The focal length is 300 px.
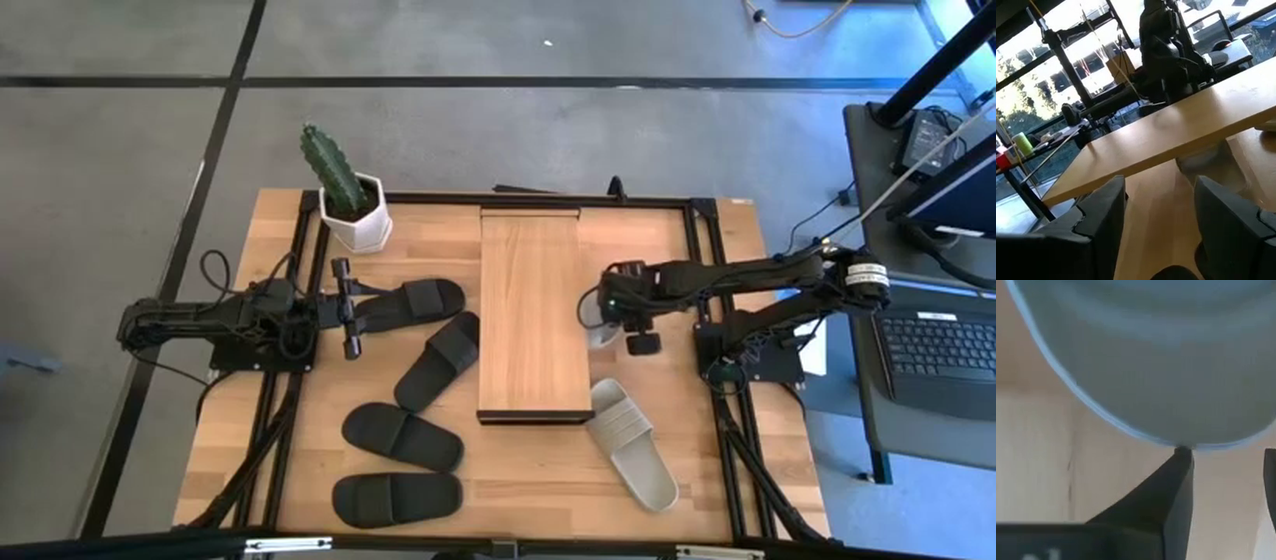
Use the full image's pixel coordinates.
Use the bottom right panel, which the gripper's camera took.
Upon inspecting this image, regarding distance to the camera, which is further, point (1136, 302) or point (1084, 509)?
point (1084, 509)

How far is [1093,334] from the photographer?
0.381ft

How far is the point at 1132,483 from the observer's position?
0.141 meters

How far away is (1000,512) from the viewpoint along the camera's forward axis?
0.140m

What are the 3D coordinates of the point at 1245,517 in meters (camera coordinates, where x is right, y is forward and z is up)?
(0.057, 0.152, -0.051)

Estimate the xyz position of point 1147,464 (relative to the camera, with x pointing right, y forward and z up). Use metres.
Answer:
(0.005, 0.139, -0.020)

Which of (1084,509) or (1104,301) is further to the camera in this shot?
(1084,509)

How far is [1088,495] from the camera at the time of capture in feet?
0.463

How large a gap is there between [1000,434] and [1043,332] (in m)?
0.044

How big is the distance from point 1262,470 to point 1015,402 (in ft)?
0.374

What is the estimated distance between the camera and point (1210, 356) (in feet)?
0.396

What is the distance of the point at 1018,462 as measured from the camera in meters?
0.134

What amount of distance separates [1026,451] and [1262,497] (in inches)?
4.43

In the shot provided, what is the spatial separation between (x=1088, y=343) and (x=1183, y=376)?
38mm

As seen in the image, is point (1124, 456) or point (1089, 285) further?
point (1124, 456)

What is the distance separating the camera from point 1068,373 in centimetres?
11.9

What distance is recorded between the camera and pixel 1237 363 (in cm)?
12.2
